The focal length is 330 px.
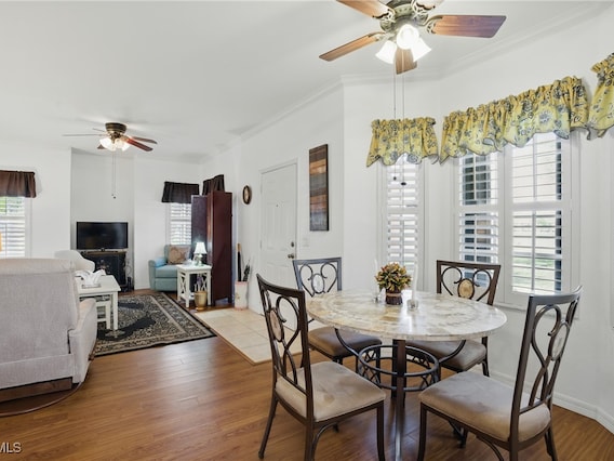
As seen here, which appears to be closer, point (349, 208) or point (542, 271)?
point (542, 271)

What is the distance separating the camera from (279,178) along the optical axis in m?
4.39

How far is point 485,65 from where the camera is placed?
2831 mm

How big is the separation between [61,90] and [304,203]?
2.85 metres

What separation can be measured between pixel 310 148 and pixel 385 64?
115cm

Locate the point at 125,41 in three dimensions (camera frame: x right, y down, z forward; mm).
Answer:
(-1404, -1459, 2521)

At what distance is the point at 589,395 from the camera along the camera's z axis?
2317 millimetres

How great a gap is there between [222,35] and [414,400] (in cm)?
307

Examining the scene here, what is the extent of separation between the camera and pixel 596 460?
1888 millimetres

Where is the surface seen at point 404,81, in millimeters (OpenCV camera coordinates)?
(919, -1405, 3196)

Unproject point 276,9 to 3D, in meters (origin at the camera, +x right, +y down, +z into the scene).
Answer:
(-0.21, -1.46, 2.19)

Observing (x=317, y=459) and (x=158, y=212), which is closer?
(x=317, y=459)

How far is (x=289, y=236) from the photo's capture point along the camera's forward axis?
4.23 metres

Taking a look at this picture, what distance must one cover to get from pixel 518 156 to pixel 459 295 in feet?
3.85

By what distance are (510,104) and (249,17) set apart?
205 cm

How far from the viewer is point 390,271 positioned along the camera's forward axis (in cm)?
210

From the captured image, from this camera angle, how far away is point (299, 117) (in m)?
3.97

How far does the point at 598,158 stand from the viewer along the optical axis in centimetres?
227

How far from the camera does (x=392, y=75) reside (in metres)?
3.20

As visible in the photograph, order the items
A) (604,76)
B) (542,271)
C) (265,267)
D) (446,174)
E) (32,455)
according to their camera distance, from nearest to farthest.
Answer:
(32,455), (604,76), (542,271), (446,174), (265,267)

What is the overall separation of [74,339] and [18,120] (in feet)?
12.3

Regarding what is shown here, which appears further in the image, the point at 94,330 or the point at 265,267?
the point at 265,267

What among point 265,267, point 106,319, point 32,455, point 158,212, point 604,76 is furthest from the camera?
point 158,212
